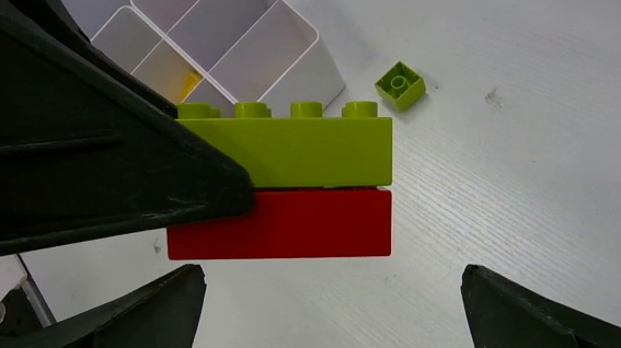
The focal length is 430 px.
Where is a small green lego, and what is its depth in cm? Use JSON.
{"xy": [401, 87], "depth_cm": 37.6}
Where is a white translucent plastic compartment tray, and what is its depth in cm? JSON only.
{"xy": [204, 21], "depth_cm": 39.3}
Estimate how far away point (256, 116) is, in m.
0.120
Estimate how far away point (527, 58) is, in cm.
36.5
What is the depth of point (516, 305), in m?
0.104
